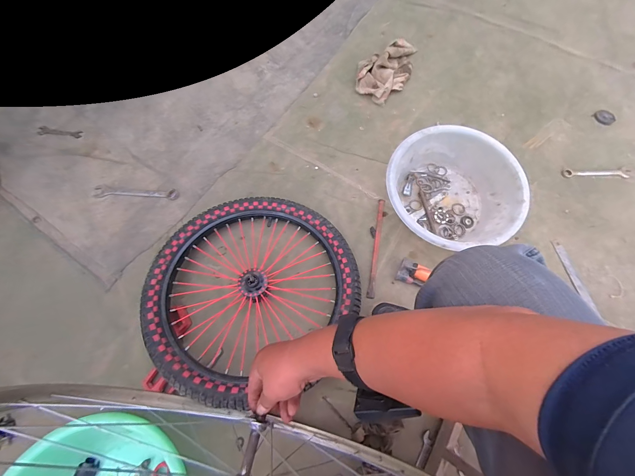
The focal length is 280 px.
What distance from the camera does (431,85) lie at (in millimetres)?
924

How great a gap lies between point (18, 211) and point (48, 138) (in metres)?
0.23

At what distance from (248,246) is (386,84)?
66.1cm

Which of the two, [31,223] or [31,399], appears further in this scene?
[31,223]

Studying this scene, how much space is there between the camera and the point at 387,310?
0.66m

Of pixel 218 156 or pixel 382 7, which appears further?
pixel 382 7

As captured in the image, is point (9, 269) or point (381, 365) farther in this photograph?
point (9, 269)

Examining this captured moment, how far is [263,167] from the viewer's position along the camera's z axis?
0.83 meters

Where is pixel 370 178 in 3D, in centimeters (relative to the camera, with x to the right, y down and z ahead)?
(15.7, -17.7, 82.5)

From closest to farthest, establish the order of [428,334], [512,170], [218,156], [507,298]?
1. [428,334]
2. [507,298]
3. [512,170]
4. [218,156]

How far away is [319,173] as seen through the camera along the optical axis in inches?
32.47

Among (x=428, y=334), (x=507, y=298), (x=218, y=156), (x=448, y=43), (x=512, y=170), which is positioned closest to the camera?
(x=428, y=334)

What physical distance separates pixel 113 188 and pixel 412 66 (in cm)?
100.7

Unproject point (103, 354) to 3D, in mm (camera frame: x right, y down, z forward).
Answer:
(-507, 276, 659)

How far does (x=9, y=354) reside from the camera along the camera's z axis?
689 mm

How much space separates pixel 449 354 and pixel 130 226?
0.79m

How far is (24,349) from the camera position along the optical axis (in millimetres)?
728

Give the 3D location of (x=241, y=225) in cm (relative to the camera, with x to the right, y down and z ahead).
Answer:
(-20.0, -3.4, 72.9)

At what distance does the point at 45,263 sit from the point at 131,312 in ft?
0.81

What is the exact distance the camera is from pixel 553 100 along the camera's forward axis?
895 millimetres

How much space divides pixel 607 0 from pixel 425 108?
90.5 centimetres

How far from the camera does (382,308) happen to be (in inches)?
26.22

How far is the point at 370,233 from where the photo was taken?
0.77 meters
